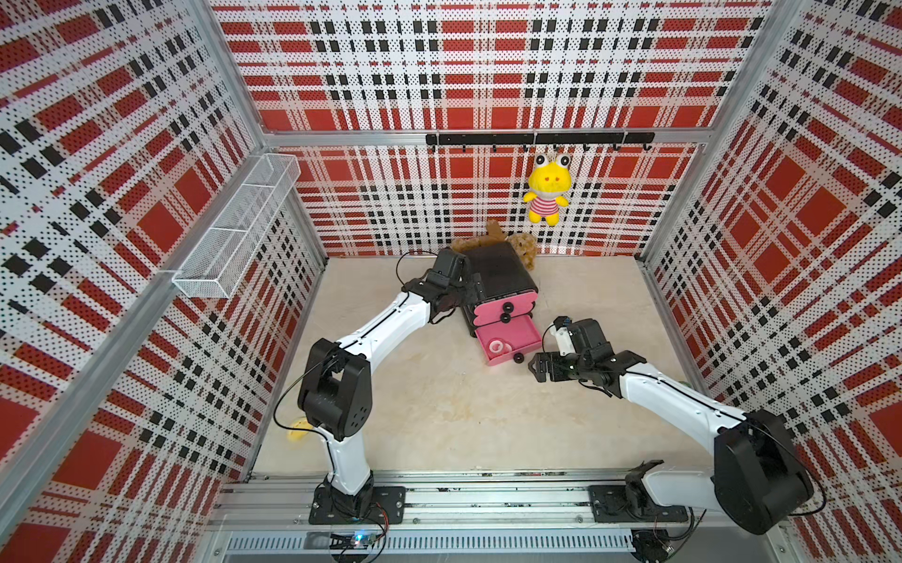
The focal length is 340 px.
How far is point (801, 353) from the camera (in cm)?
69.9
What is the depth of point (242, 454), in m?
0.848
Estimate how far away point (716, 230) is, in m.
0.938
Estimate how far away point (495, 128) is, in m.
0.919
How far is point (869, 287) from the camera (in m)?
0.579
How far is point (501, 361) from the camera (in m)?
0.962
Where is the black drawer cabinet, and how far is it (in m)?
(502, 274), 0.971 m
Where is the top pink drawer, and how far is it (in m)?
(525, 298), 0.906 m
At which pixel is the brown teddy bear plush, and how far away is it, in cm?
(527, 247), 115.8 cm
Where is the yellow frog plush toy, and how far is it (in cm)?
(549, 179), 93.5 cm
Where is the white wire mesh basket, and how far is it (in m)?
(214, 269), 0.697 m
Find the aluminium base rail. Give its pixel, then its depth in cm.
(443, 513), 74.2 cm
